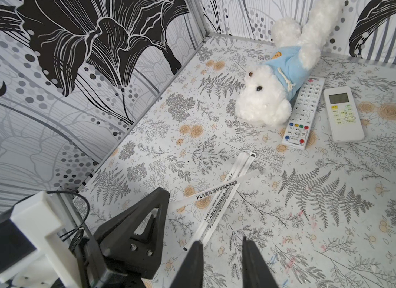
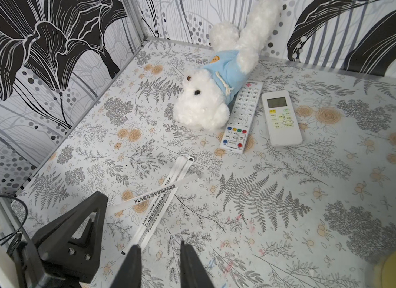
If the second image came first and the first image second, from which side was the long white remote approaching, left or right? Left.
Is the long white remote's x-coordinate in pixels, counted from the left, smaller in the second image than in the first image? Yes.
